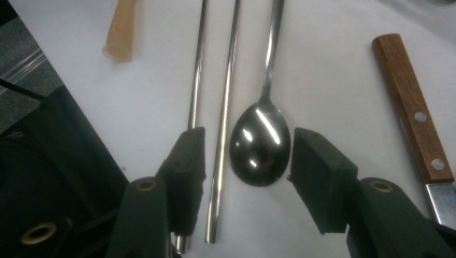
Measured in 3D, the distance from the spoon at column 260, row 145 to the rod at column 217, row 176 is 3.5 cm.
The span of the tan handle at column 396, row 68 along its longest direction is 9.5 cm.
